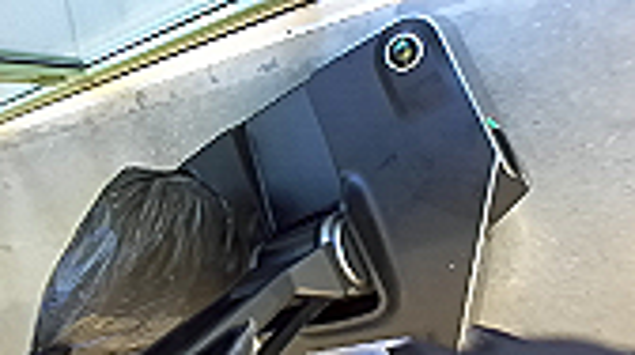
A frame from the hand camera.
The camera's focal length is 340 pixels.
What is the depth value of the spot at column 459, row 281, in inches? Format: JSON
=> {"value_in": 19.0}
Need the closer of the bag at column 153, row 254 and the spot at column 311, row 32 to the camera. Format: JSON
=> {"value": "bag at column 153, row 254"}
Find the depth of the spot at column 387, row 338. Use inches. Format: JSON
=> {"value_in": 21.0}
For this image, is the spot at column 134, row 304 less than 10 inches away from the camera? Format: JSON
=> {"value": false}
